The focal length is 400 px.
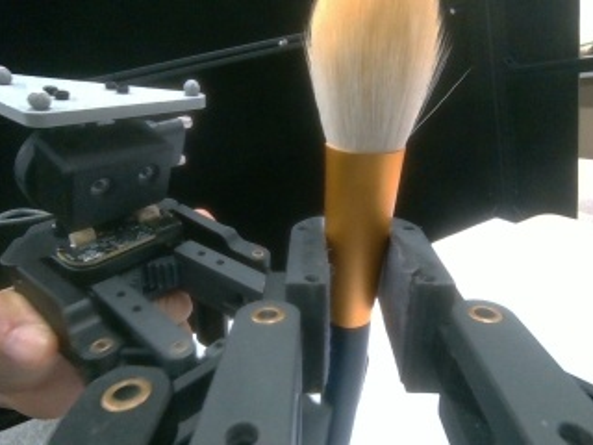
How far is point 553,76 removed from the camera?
3.795 ft

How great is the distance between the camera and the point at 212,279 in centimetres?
17.1

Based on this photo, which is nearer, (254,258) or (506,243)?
(254,258)

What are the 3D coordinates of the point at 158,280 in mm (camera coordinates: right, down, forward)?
(-59, 25, 175)

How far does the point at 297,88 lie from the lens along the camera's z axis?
3.813ft

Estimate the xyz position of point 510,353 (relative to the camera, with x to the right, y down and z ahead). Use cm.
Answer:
(3.2, 2.0, 5.9)

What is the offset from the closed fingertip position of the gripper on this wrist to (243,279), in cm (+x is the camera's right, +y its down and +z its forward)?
(-3.5, 1.7, 5.4)

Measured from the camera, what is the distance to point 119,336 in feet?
0.451

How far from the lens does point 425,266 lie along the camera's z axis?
78 mm

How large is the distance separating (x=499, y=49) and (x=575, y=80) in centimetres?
24.4

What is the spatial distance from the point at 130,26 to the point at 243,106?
1.085 feet

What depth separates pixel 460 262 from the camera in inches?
20.03

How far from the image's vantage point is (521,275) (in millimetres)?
449

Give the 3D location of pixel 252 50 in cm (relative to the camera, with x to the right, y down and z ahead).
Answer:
(-11.7, -46.7, 110.3)

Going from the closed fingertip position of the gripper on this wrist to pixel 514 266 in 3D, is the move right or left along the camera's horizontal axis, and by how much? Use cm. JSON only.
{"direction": "right", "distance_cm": 24.8}

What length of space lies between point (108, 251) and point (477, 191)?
1.415 meters

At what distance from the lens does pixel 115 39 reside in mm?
1009

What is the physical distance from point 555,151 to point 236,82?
3.239ft

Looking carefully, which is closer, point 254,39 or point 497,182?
point 254,39

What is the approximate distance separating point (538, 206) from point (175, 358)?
143.5 centimetres

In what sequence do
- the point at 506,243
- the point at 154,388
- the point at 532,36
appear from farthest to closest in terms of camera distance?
the point at 532,36 > the point at 506,243 > the point at 154,388

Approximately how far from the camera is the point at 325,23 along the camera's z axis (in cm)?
7.6

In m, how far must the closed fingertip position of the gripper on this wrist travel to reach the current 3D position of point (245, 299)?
0.069

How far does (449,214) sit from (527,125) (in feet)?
1.210

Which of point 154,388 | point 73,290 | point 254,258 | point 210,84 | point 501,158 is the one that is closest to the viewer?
point 154,388

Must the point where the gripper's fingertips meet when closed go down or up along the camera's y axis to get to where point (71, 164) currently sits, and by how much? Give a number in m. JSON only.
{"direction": "up", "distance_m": 0.028}
